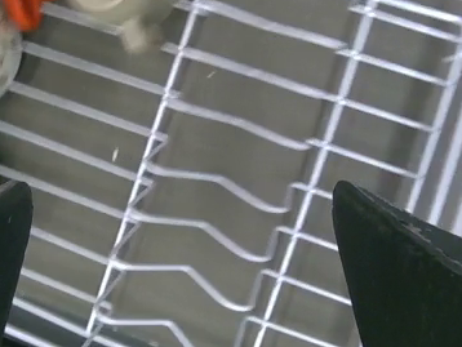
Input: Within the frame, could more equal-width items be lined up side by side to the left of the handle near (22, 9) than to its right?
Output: no
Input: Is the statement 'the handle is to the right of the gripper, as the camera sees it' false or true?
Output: false
